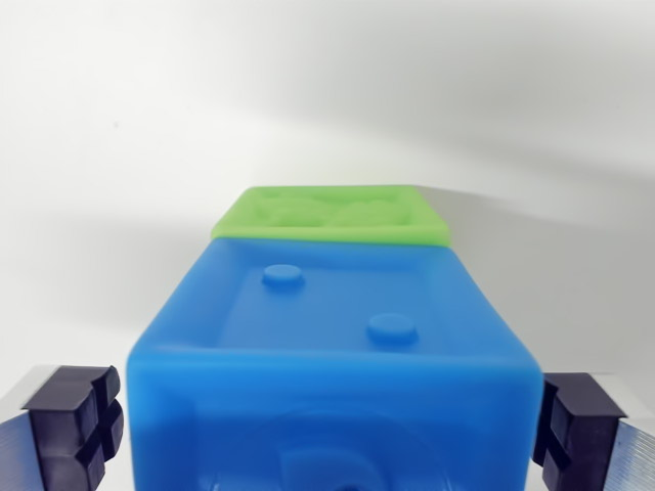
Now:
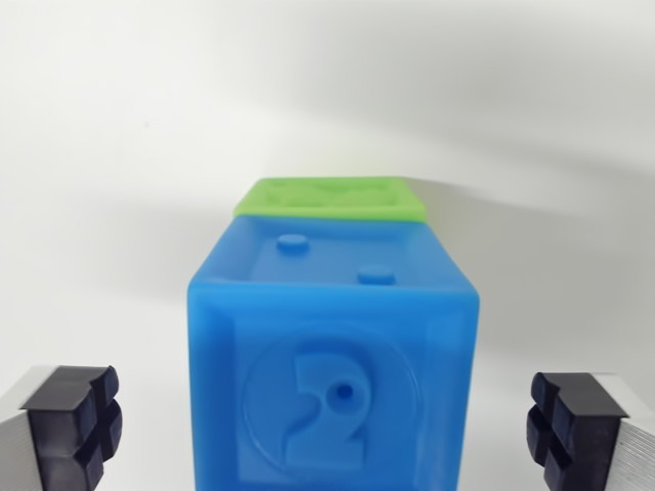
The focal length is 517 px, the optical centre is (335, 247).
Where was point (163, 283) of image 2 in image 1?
[138, 308]
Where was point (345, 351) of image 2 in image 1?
[349, 441]
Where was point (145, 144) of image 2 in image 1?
[114, 149]
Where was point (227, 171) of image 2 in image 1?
[210, 179]
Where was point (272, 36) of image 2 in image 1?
[261, 21]
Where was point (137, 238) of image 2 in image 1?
[107, 257]
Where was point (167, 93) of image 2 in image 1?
[138, 89]
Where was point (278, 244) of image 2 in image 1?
[264, 279]
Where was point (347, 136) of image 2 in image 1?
[349, 138]
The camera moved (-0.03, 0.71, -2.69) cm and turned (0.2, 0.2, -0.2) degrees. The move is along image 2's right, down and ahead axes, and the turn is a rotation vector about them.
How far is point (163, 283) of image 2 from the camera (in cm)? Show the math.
In image 1: (138, 308)
Lens distortion: small
Without the rotation = (138, 308) rotated by (-0.2, -0.2, 0.2) degrees = (136, 309)
Parallax in x = 136 - 163 = -27 px
Pixels from centre = 136 - 335 = -199 px
Depth = (focal length × move right - pixels from centre × move ahead) / parallax = (517 × (-0.03) - (-199) × (-2.69)) / (-27) = (-15.51 - 535.31) / (-27) = -550.82 / (-27) = 20.4 cm
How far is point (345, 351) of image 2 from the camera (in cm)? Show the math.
In image 1: (349, 441)
Lens distortion: small
Without the rotation = (349, 441) rotated by (-0.2, -0.2, 0.2) degrees = (347, 443)
Parallax in y = 443 - 351 = 92 px
Pixels from centre = 443 - 247 = 196 px
Depth = (focal length × move down - pixels from centre × move ahead) / parallax = (517 × 0.71 - 196 × (-2.69)) / 92 = (367.07 - (-527.24)) / 92 = 894.31 / 92 = 9.7 cm
